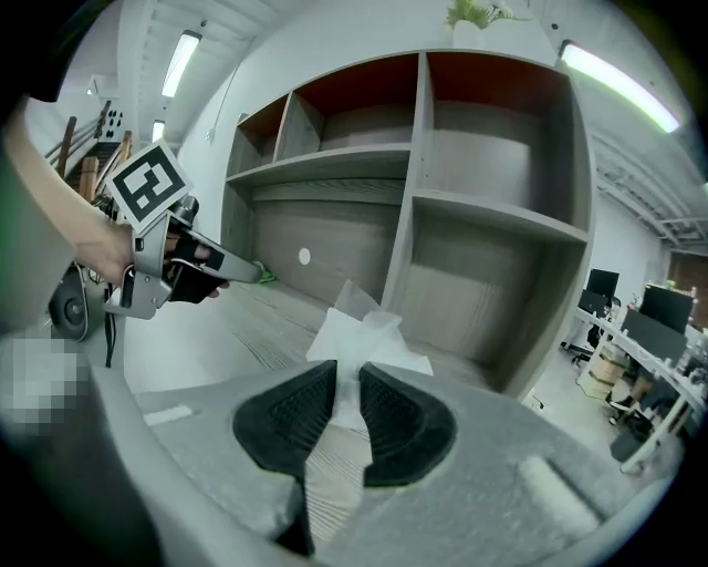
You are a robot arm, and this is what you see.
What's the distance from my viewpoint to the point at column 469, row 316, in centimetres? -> 29.5 cm.
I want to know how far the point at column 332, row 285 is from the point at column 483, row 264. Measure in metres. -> 0.358 m.
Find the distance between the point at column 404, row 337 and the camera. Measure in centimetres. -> 36.3 cm.
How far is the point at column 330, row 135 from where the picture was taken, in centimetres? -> 37.4 cm.
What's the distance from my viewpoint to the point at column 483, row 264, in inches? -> 10.5 in.
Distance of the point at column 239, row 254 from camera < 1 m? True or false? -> True.
